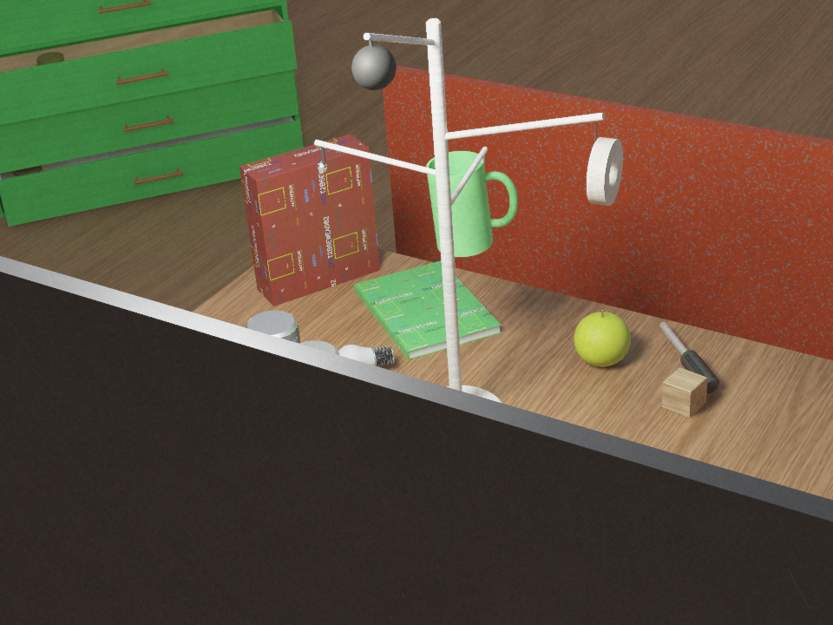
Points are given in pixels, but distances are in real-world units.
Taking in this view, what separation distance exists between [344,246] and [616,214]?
0.461m

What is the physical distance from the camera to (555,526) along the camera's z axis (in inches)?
38.77

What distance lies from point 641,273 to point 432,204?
0.630m

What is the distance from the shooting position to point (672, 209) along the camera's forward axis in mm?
2134

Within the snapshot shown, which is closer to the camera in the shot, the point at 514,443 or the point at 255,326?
the point at 514,443

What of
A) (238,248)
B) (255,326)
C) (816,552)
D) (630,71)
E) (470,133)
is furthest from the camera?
(630,71)

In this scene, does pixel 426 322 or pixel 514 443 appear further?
pixel 426 322

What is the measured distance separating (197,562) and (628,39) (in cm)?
354.8

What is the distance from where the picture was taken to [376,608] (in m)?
1.143

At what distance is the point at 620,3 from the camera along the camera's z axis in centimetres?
479.7

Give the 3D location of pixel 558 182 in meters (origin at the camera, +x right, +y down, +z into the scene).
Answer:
(0.226, -0.207, 2.221)

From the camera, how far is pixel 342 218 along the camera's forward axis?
1.982 metres

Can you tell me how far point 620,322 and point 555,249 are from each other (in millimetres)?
520

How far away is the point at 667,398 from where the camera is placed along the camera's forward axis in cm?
171.0

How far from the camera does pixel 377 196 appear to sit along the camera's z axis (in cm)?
367.3

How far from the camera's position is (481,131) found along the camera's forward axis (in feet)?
4.921

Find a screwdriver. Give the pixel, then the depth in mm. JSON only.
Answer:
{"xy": [691, 359], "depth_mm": 1767}

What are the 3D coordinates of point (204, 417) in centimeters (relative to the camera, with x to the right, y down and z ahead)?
(-17.3, 8.5, 114.0)
